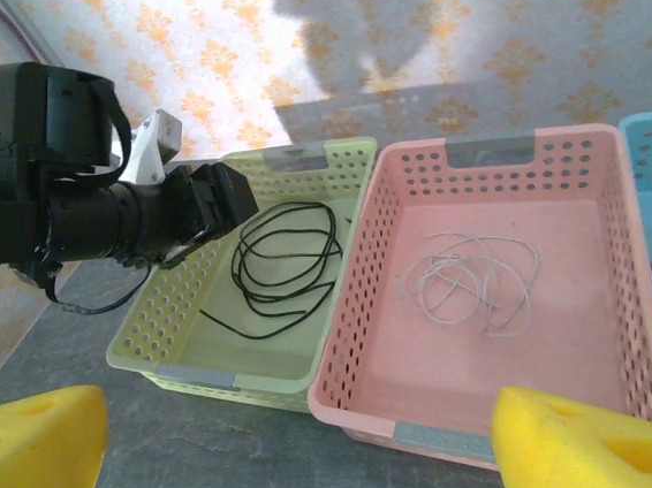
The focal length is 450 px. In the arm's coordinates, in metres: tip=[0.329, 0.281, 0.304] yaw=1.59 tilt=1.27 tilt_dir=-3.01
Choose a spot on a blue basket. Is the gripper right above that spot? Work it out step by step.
Blue basket: pixel (641, 128)
Spot straight below the gripper: below the image
Error right in the image: about 0.236 m
Error up in the image: about 0.299 m
Image right, in the arm's axes = (cos(yaw), sin(yaw)) = (cos(1.59), sin(1.59)) = (-0.019, 1.000)
Image up, in the arm's axes = (-sin(yaw), cos(yaw)) = (-1.000, -0.019)
Move = error right * image right + error up * image up = 0.236 * (-0.019, 1.000) + 0.299 * (-1.000, -0.019) = (-0.303, 0.230) m
New position = tip + move = (0.329, 0.281) + (-0.303, 0.230) = (0.026, 0.511) m
Distance to move = sqrt((-0.303)^2 + 0.230^2) = 0.380 m
Lined up (within 0.02 m)? 0.380 >= 0.02, so no
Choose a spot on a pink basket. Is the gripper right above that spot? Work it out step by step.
Pink basket: pixel (410, 383)
Spot straight below the gripper: below the image
Error right in the image: about -0.005 m
Error up in the image: about 0.143 m
Image right, in the arm's axes = (cos(yaw), sin(yaw)) = (cos(1.59), sin(1.59)) = (-0.019, 1.000)
Image up, in the arm's axes = (-sin(yaw), cos(yaw)) = (-1.000, -0.019)
Move = error right * image right + error up * image up = -0.005 * (-0.019, 1.000) + 0.143 * (-1.000, -0.019) = (-0.143, -0.008) m
New position = tip + move = (0.329, 0.281) + (-0.143, -0.008) = (0.186, 0.273) m
Distance to move = sqrt((-0.143)^2 + (-0.008)^2) = 0.143 m
Lined up (within 0.02 m)? 0.143 >= 0.02, so no
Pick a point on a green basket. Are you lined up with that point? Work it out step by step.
Green basket: pixel (164, 341)
Spot straight below the gripper: below the image
Error right in the image: about -0.241 m
Error up in the image: about 0.217 m
Image right, in the arm's axes = (cos(yaw), sin(yaw)) = (cos(1.59), sin(1.59)) = (-0.019, 1.000)
Image up, in the arm's axes = (-sin(yaw), cos(yaw)) = (-1.000, -0.019)
Move = error right * image right + error up * image up = -0.241 * (-0.019, 1.000) + 0.217 * (-1.000, -0.019) = (-0.212, -0.245) m
New position = tip + move = (0.329, 0.281) + (-0.212, -0.245) = (0.117, 0.036) m
Distance to move = sqrt((-0.212)^2 + (-0.245)^2) = 0.324 m
Lined up (within 0.02 m)? 0.324 >= 0.02, so no
